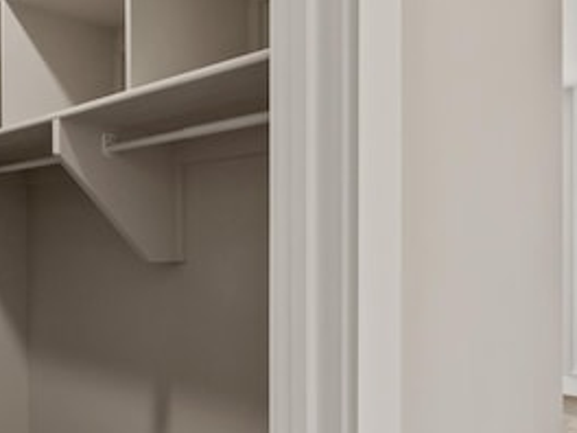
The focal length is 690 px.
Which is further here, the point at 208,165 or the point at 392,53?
the point at 208,165

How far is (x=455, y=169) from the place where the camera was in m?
1.00

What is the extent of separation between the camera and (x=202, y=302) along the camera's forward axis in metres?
1.94

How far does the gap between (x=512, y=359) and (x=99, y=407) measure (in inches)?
64.3

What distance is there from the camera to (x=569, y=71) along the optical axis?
5.11 m

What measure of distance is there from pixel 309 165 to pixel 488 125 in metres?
0.37

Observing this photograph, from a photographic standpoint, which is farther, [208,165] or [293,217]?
[208,165]

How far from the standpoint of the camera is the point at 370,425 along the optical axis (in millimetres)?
814

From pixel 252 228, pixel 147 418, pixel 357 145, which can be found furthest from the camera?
pixel 147 418

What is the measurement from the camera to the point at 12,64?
211cm

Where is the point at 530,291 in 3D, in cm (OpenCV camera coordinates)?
(43, 13, 117)

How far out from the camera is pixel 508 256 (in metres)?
1.12

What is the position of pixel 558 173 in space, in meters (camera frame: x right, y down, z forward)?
(0.52, -0.08, 1.29)

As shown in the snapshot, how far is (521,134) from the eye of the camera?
46.0 inches

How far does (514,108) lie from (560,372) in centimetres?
51

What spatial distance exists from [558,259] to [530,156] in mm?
217

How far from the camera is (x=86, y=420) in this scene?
7.89 feet

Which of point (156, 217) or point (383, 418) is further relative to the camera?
point (156, 217)

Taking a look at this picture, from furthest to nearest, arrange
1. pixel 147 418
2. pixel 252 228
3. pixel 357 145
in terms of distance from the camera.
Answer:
pixel 147 418 > pixel 252 228 > pixel 357 145

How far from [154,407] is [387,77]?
61.1 inches

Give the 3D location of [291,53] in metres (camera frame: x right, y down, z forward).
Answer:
(0.01, -0.21, 0.89)

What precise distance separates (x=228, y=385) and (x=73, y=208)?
1.02 m

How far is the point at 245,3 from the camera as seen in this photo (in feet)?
6.09
